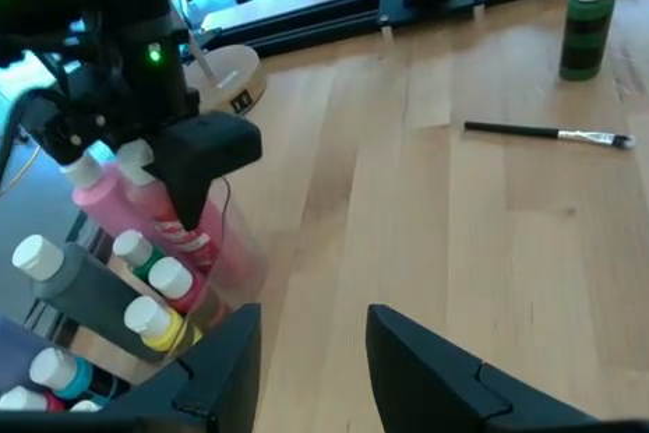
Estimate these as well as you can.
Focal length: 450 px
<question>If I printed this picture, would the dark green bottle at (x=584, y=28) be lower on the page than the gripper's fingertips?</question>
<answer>No.</answer>
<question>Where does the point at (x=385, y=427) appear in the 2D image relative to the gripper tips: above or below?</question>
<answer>Below.</answer>
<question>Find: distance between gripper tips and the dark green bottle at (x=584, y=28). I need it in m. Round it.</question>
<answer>0.43 metres.</answer>
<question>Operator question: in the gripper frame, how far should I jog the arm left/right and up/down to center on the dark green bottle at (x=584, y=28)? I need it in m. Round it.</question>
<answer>0.26 metres to the right and 0.10 metres up.</answer>
